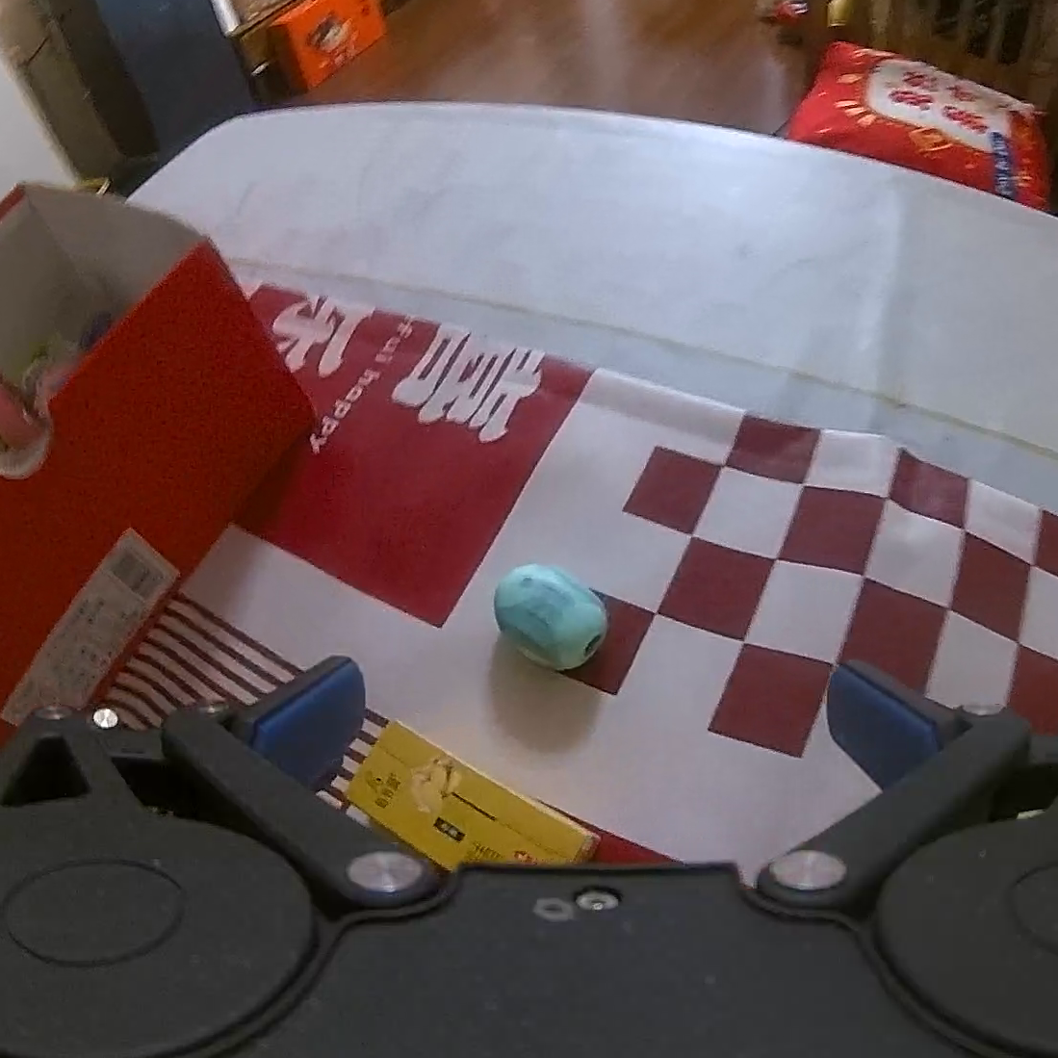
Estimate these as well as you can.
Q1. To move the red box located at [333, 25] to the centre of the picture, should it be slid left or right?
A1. right

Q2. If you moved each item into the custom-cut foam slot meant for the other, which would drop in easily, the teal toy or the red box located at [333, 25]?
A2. the teal toy

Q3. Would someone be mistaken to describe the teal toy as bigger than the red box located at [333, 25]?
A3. yes

